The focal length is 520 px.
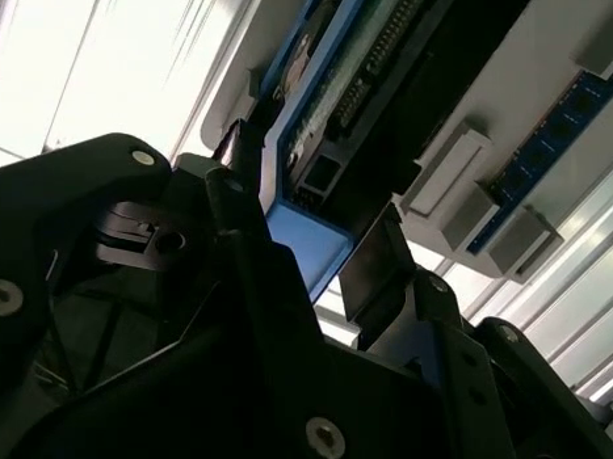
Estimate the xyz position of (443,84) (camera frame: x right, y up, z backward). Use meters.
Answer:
(0.029, 0.031, -0.110)

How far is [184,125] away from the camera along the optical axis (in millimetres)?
272

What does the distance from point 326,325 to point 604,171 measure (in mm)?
191

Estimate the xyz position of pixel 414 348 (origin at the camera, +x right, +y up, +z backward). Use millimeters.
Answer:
(21, -24, -106)

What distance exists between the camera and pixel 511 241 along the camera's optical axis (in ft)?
1.006

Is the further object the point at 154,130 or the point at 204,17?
the point at 154,130

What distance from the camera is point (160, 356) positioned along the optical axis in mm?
77

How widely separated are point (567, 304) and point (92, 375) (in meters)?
1.236

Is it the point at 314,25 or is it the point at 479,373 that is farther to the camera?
the point at 314,25

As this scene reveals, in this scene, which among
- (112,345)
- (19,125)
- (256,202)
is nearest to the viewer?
(256,202)

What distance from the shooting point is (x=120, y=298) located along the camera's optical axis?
4.354ft

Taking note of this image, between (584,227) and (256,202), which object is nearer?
(256,202)

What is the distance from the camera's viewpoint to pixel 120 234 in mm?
103

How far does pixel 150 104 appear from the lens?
264 mm

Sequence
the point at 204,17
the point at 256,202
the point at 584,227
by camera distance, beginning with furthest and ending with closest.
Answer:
the point at 584,227 > the point at 204,17 > the point at 256,202

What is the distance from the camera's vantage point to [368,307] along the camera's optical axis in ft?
0.448

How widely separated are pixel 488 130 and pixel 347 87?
18.7 cm

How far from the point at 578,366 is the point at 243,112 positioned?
31.7cm

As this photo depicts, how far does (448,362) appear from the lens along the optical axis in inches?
3.74

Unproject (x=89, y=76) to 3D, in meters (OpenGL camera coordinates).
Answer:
(-0.110, 0.078, -0.254)

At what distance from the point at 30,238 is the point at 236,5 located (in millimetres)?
200

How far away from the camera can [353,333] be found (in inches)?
14.11
